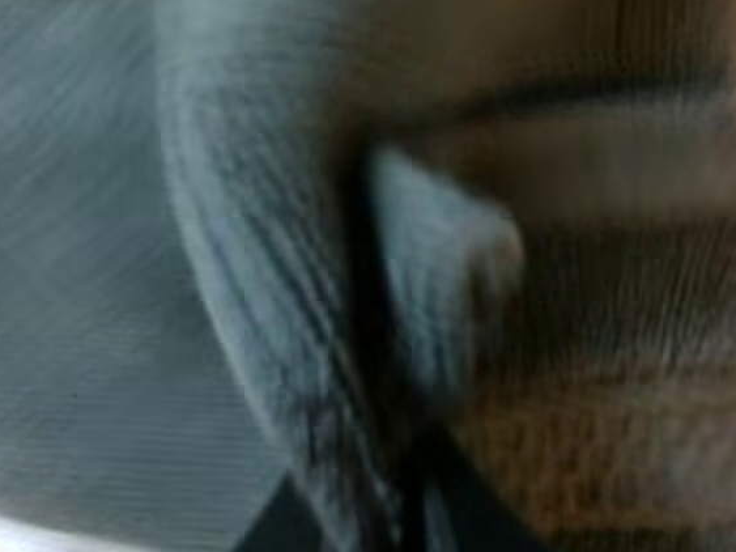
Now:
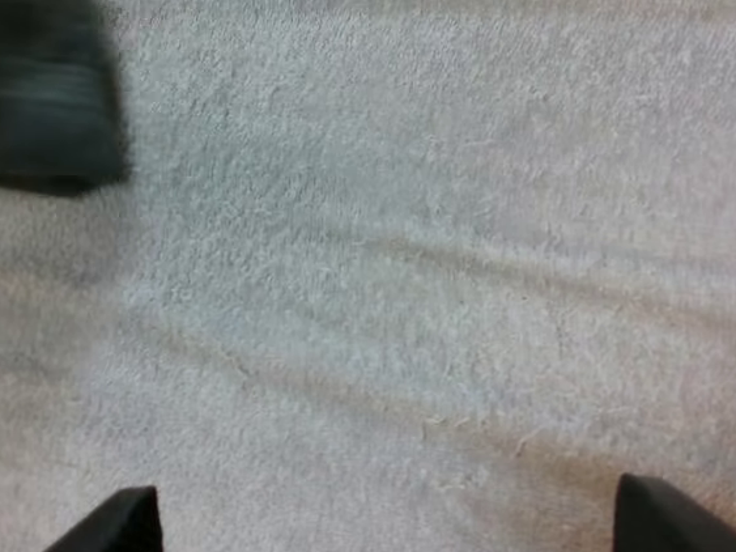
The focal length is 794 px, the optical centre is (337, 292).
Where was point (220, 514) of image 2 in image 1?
out of view
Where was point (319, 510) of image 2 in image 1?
out of view
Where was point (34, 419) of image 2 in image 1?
out of view
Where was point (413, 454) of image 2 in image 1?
out of view
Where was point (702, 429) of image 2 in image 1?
out of view
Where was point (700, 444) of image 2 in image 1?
out of view
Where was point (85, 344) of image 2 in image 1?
out of view
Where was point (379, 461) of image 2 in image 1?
out of view
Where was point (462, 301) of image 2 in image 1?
out of view
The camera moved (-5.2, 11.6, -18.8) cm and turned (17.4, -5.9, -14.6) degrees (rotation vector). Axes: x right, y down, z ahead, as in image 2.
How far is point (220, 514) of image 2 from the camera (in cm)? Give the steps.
Match in image 1: out of view, so can't triangulate
Estimated depth ≈ 34.2 cm
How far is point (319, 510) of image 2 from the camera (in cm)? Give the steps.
Match in image 1: out of view, so can't triangulate
Estimated depth ≈ 32.8 cm
